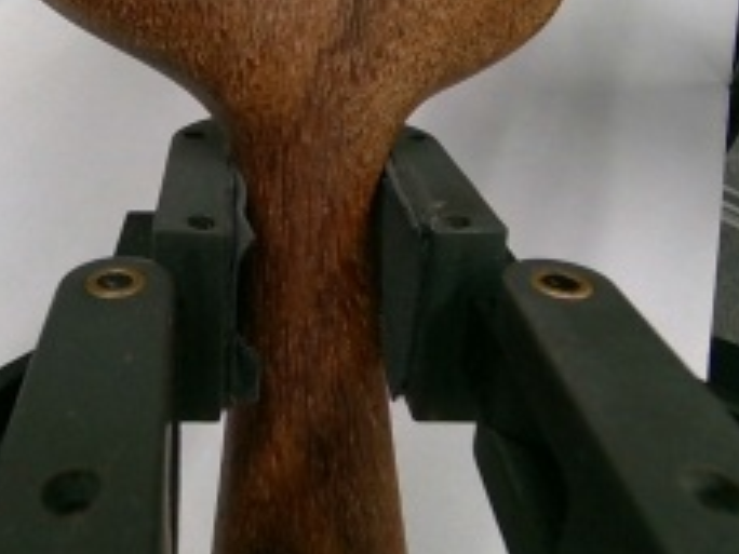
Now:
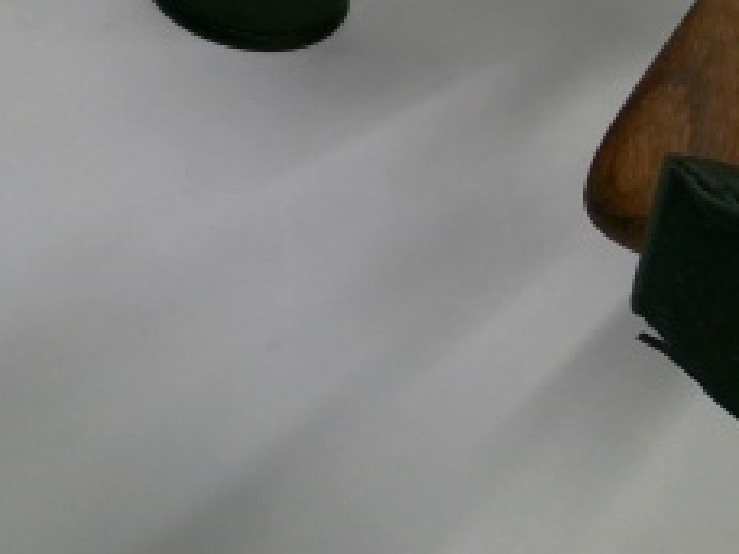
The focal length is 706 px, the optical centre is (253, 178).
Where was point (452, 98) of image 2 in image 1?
out of view
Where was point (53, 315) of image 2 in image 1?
out of view
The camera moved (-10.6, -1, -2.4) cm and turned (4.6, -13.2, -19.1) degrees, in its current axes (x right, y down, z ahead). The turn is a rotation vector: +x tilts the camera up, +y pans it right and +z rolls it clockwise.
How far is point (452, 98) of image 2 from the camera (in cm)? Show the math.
Match in image 1: out of view, so can't triangulate
Estimated depth ≈ 26.4 cm
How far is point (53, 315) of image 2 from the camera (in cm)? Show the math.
Match in image 1: out of view, so can't triangulate
Estimated depth ≈ 17.9 cm
